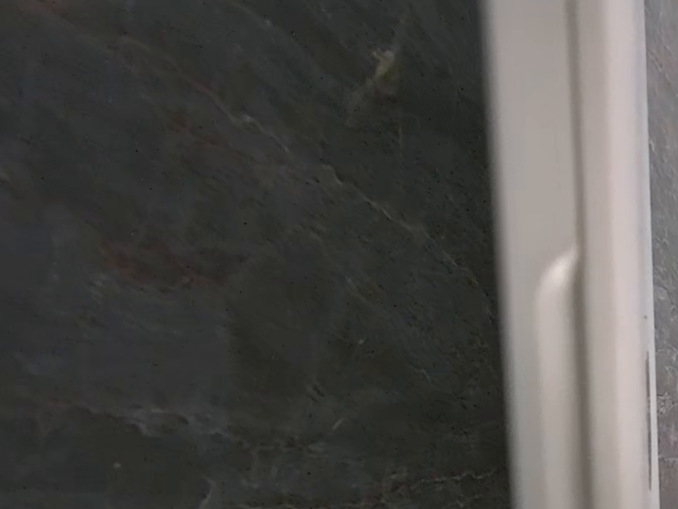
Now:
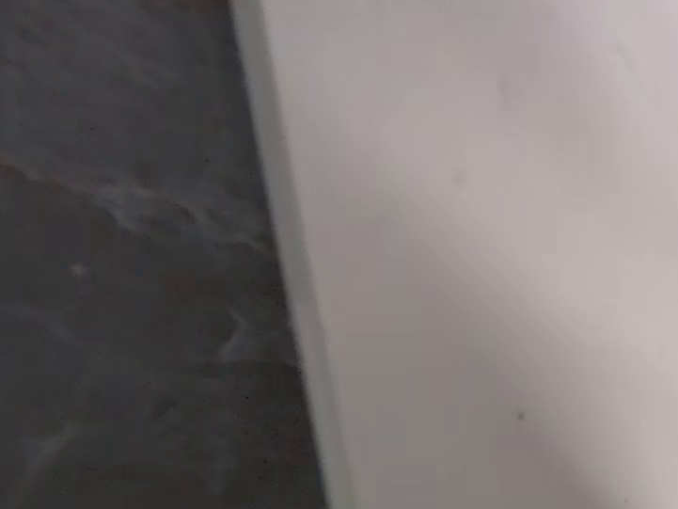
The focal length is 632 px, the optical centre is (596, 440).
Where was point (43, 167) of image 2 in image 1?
[100, 404]
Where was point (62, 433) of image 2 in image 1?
out of view
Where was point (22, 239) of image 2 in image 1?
[85, 451]
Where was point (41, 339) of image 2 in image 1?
out of view
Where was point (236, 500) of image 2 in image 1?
out of view
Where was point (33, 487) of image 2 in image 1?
out of view
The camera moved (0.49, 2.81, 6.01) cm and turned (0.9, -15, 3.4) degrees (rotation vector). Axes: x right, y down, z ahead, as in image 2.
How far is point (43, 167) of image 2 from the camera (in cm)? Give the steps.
Same point in image 1: (100, 404)
Lens distortion: small, but non-square pixels can throw off triangulation
Depth by eye ~ 6.9 cm
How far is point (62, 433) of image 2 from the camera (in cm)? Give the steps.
Same point in image 1: out of view, so can't triangulate
Depth by eye ~ 7.0 cm
